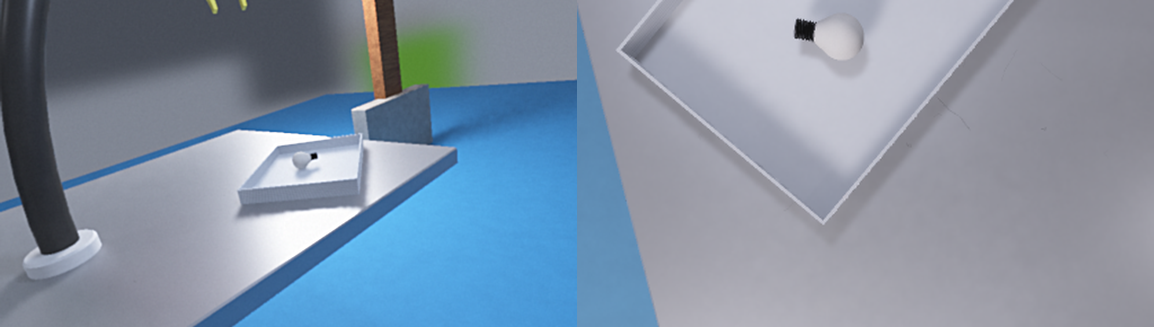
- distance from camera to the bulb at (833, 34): 36 centimetres
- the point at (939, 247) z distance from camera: 39 centimetres
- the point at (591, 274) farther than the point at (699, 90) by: 70 centimetres
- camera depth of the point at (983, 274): 39 centimetres
